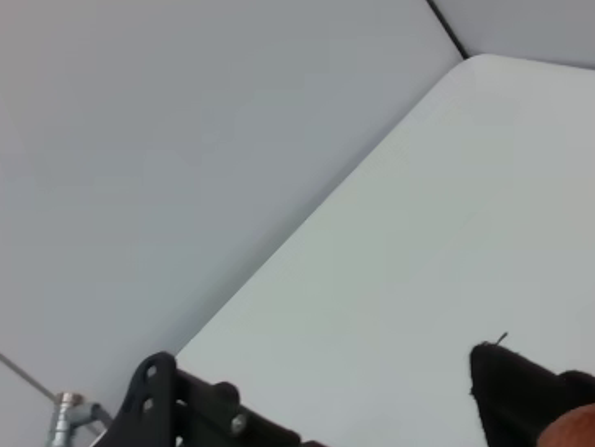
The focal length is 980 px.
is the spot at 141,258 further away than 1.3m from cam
No.
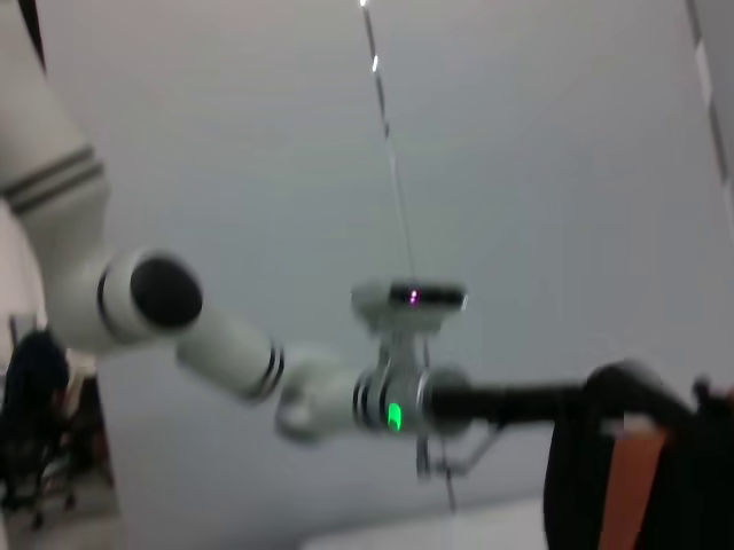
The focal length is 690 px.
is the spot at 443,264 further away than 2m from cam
No.
